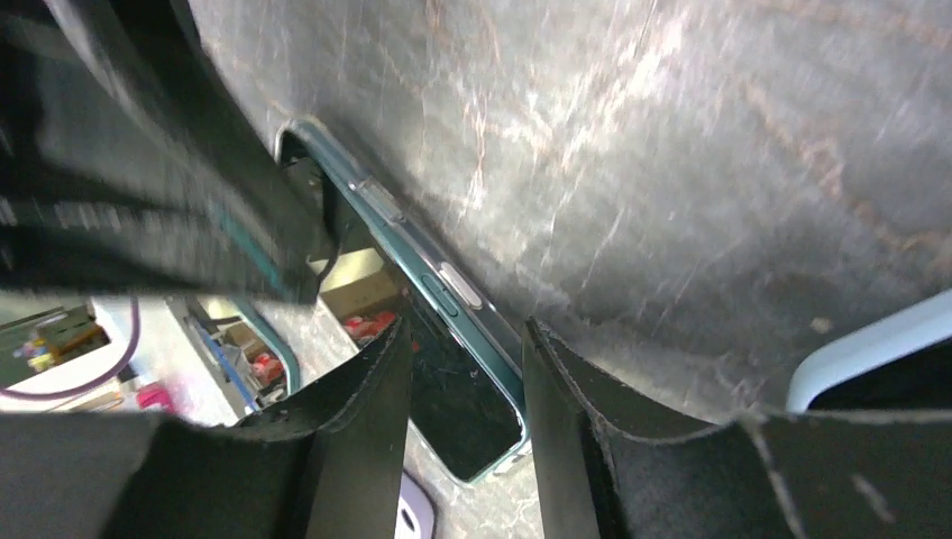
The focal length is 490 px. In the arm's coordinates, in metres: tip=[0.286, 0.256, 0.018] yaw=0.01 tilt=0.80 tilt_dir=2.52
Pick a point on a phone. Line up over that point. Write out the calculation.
Phone: pixel (467, 399)
Spot straight below the gripper: (488, 312)
Error right in the image: about -0.004 m
Error up in the image: about -0.034 m
Image right, in the arm's axes = (cos(yaw), sin(yaw)) = (cos(0.01), sin(0.01)) = (1.000, 0.010)
Image up, in the arm's axes = (-sin(yaw), cos(yaw)) = (-0.010, 1.000)
Move = error right * image right + error up * image up = -0.004 * (1.000, 0.010) + (-0.034) * (-0.010, 1.000) = (-0.004, -0.034) m
New position = tip + move = (0.286, 0.256) + (-0.004, -0.034) = (0.282, 0.222) m
Length of the move = sqrt((-0.004)^2 + (-0.034)^2) = 0.034 m
Lined up to begin with (within 0.02 m)? 0.034 >= 0.02, so no
